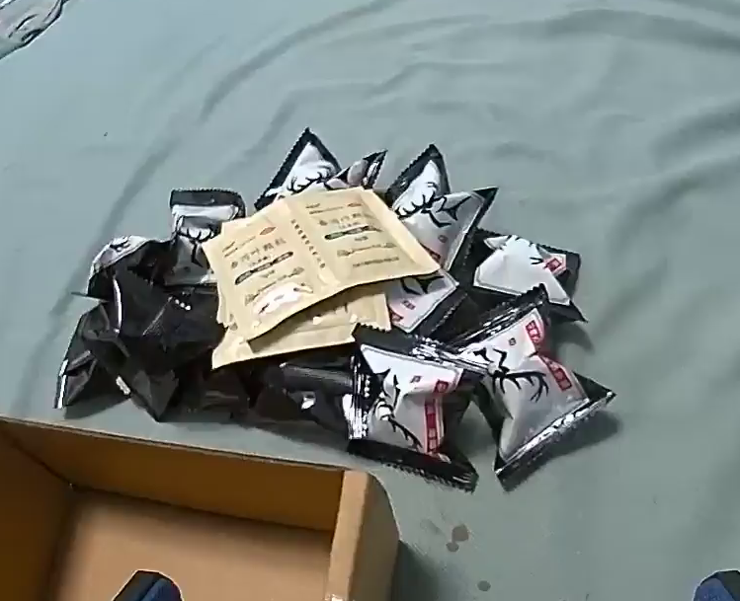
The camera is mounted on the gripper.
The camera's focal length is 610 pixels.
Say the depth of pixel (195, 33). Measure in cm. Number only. 55.3
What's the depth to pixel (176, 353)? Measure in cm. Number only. 25.7
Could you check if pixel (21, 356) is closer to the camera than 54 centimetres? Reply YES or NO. YES
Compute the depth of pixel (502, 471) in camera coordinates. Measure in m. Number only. 0.233
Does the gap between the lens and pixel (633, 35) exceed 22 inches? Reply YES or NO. NO
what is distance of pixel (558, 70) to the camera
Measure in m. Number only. 0.409
